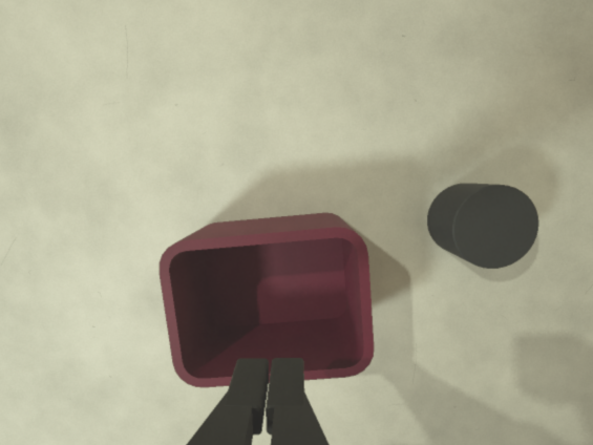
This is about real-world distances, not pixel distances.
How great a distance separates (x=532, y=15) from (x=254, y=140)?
17.8 centimetres

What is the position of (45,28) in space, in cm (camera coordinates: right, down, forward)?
(-15.1, -11.7, 21.3)

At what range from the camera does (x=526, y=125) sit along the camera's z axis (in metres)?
0.221

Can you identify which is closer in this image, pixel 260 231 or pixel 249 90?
pixel 260 231

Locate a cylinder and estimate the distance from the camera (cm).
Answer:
(484, 224), 19.0 cm

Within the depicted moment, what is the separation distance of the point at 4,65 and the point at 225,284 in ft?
0.626

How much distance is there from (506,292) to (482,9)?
0.173m

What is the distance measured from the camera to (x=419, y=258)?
0.232m

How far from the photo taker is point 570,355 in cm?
24.1

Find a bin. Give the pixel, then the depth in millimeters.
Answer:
[268, 297], 232 millimeters

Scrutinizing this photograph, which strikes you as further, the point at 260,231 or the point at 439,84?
the point at 439,84

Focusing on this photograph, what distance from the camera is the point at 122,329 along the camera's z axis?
238mm

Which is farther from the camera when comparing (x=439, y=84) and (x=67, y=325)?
(x=67, y=325)

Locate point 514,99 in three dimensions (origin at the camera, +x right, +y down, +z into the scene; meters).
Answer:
(0.131, -0.074, 0.219)

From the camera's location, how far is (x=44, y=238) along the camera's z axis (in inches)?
9.06

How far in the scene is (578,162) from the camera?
224mm

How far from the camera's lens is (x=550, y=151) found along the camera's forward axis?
0.223 metres

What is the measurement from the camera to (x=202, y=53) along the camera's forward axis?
0.215 meters

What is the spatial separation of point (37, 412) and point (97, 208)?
15.6cm
